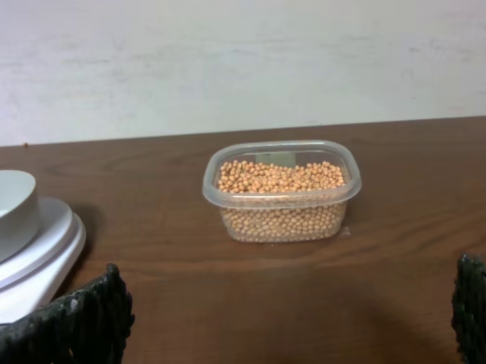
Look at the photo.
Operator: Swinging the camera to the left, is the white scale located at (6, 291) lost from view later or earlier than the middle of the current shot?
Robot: later
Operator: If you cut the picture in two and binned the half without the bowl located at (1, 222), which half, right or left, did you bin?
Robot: right
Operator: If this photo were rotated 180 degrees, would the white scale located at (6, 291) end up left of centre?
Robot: no
